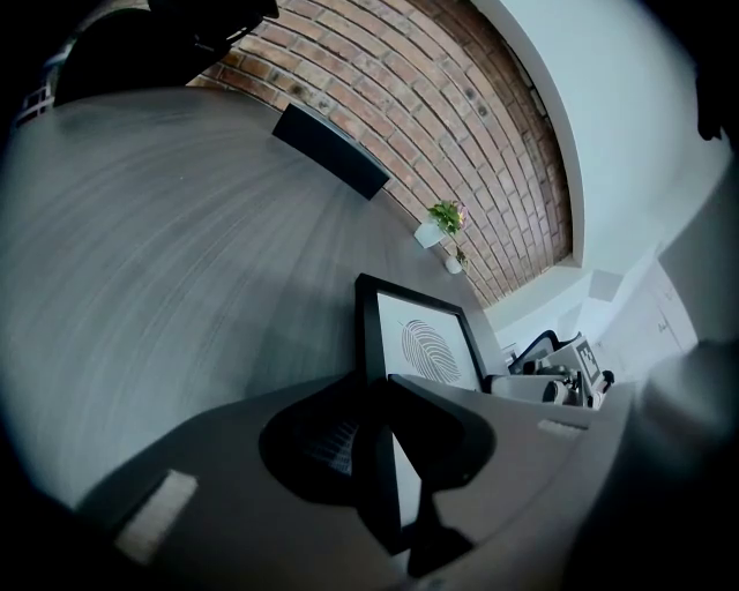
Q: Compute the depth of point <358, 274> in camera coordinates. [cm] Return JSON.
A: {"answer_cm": 17.7}
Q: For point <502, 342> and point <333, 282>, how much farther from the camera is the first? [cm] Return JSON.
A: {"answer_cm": 97.8}
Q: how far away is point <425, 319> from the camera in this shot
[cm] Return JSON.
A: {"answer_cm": 16.1}
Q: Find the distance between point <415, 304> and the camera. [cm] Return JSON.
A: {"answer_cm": 16.8}
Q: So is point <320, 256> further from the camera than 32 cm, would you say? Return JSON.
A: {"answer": false}
